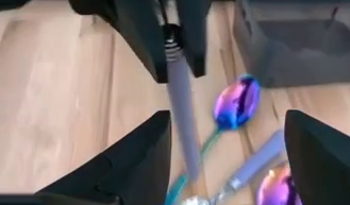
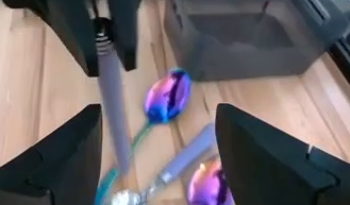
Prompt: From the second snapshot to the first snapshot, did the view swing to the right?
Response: No

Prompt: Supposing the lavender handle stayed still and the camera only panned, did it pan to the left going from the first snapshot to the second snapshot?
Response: No

